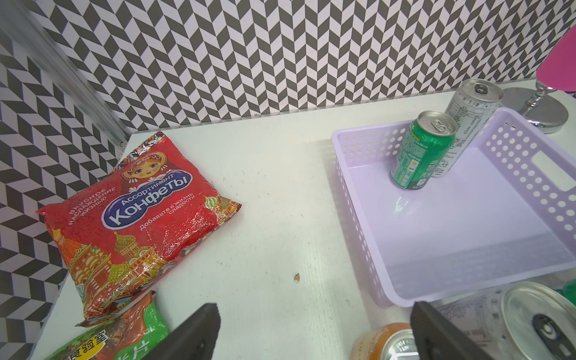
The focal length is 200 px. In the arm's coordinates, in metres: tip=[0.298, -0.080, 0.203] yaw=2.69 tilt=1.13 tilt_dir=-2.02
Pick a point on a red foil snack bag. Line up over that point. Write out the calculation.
Red foil snack bag: pixel (134, 211)
Where the gripper would land: (309, 340)
Offset right in the image ≈ -0.266 m
Offset up in the image ≈ 0.152 m
Image right, in the arm's axes = (cos(yaw), sin(yaw)) = (cos(2.69), sin(2.69)) = (-0.900, 0.436)
Image up, in the arm's axes = (-sin(yaw), cos(yaw)) = (-0.436, -0.900)
Move = offset right × image right + offset up × image up = -0.266 × (-0.900, 0.436) + 0.152 × (-0.436, -0.900) = (0.173, -0.253) m
Target = tip + move = (0.298, -0.080) + (0.173, -0.253) = (0.471, -0.333) m
Length of the move = √(0.173² + (-0.253)²) = 0.306 m
Already lined up (within 0.02 m)? 0.306 ≥ 0.02, so no
